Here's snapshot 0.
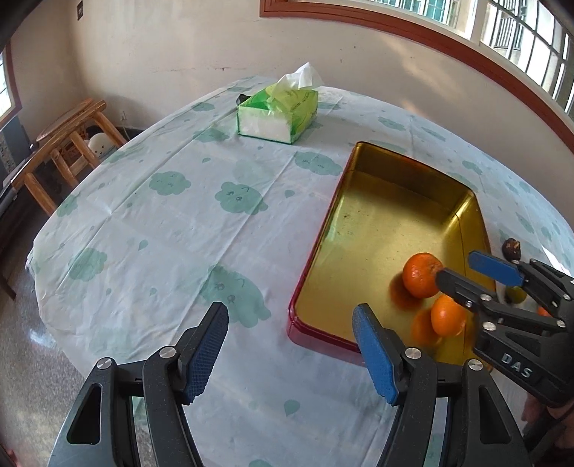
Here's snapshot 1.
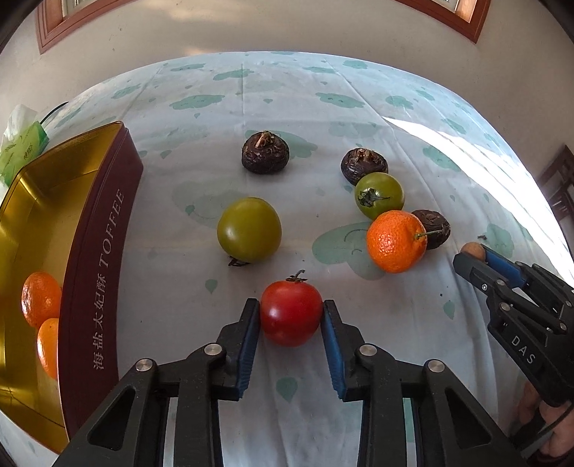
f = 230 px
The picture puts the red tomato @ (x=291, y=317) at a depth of 4 inches.
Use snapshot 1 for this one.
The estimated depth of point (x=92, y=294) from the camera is 4 inches.
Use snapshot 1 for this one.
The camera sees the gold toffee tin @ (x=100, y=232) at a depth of 4 inches.
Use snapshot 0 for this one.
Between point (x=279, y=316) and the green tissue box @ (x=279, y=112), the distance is 11 inches.
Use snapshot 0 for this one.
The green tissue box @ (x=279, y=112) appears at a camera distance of 12 inches.
